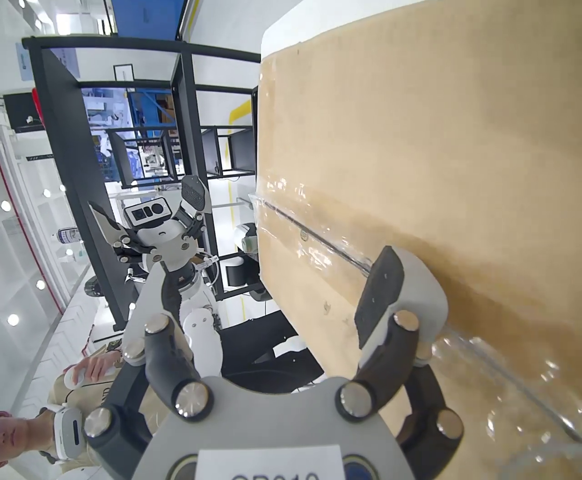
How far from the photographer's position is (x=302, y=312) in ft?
0.72

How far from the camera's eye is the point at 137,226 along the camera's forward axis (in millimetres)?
322

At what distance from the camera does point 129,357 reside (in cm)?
6.9

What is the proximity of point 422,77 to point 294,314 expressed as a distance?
8.62 inches

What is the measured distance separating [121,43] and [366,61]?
25.22 inches

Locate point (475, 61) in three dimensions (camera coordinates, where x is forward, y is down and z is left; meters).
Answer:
(0.074, -0.065, -0.072)

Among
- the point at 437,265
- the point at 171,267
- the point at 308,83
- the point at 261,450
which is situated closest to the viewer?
the point at 261,450

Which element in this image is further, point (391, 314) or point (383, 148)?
point (383, 148)

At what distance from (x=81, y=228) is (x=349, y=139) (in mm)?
699

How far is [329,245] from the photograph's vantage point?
16.7 centimetres

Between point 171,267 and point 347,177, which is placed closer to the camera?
point 347,177

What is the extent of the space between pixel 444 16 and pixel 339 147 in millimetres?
77

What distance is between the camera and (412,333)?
0.07 meters

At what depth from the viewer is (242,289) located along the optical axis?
0.80 meters

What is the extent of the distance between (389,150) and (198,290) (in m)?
0.36

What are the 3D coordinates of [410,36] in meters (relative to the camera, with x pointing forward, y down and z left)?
(0.091, -0.088, -0.056)

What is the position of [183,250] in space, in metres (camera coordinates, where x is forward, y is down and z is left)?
(0.314, 0.024, 0.146)

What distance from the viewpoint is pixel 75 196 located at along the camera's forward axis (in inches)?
20.80

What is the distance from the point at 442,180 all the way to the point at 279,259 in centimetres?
17.2

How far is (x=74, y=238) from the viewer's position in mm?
572

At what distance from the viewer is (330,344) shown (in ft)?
0.62

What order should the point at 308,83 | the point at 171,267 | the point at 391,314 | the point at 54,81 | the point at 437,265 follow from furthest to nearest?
the point at 54,81
the point at 171,267
the point at 308,83
the point at 437,265
the point at 391,314
